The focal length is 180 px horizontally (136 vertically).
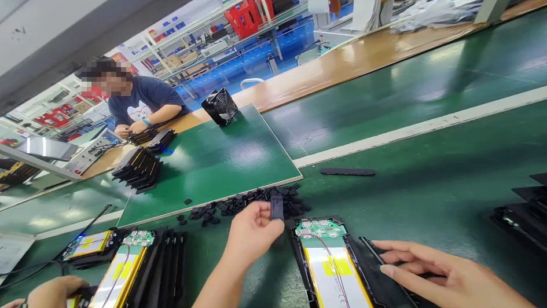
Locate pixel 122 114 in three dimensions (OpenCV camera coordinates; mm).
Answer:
(-1075, -382, 1105)

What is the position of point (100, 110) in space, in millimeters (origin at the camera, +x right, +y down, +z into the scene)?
(-3415, -1163, 2968)

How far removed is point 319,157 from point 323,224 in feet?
0.762

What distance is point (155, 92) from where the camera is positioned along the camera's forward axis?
3.339ft

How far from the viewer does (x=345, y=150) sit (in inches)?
20.32

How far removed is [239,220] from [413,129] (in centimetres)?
49.2

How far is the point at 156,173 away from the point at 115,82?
3.366 feet

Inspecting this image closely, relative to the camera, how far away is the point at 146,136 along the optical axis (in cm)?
97.5

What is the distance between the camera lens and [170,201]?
1.863 ft

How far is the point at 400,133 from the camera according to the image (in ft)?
1.693

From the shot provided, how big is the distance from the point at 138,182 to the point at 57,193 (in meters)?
1.158

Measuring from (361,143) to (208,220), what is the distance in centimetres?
47.0

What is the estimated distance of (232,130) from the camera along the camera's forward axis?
82.5 centimetres

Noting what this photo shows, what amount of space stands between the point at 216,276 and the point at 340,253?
0.619ft

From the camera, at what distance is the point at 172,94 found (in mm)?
1037

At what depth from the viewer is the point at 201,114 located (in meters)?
1.302

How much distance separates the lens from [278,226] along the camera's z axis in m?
0.280

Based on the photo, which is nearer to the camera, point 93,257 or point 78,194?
point 93,257

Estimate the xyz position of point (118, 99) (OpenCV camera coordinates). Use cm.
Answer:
(-105.4, -50.3, 105.8)
